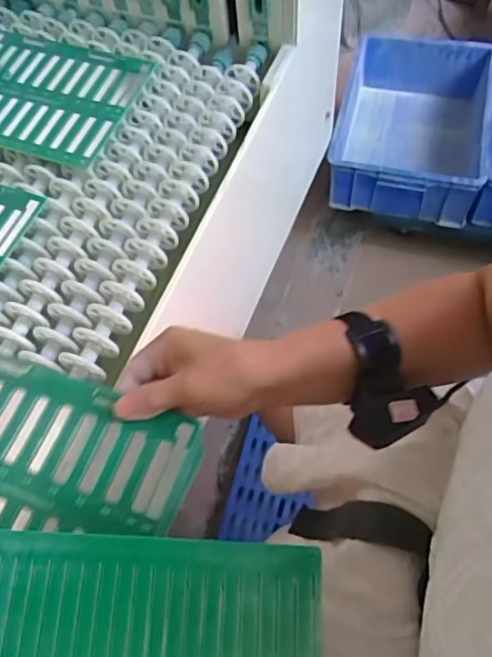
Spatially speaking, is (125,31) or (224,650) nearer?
(224,650)

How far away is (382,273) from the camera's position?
1561mm

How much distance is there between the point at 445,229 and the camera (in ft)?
4.972

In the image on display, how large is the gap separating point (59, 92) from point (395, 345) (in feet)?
1.472

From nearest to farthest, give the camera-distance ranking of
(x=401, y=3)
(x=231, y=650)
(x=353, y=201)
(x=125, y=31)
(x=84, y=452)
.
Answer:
1. (x=231, y=650)
2. (x=84, y=452)
3. (x=125, y=31)
4. (x=353, y=201)
5. (x=401, y=3)

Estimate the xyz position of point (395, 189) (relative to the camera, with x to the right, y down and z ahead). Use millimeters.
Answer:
(351, -327, 1366)

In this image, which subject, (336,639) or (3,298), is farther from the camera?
(3,298)

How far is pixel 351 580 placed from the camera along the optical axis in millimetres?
459

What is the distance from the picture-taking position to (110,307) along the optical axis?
51.1 centimetres

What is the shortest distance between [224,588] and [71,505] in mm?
124

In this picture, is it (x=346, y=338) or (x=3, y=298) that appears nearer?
(x=346, y=338)

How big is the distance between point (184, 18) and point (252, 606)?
2.045 ft

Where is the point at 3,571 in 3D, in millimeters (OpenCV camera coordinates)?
(-134, 134, 322)

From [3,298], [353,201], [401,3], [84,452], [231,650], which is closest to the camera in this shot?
[231,650]

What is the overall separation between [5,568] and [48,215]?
346mm

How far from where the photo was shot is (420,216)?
1.427 meters

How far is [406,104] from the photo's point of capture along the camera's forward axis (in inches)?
64.56

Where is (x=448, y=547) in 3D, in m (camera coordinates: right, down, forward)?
(0.111, 0.119, 0.324)

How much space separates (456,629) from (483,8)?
2.290 m

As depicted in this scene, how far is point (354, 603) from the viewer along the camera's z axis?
0.453 m

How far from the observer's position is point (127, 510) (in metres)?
0.380

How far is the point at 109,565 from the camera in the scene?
1.055 ft

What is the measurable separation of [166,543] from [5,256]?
0.321 meters
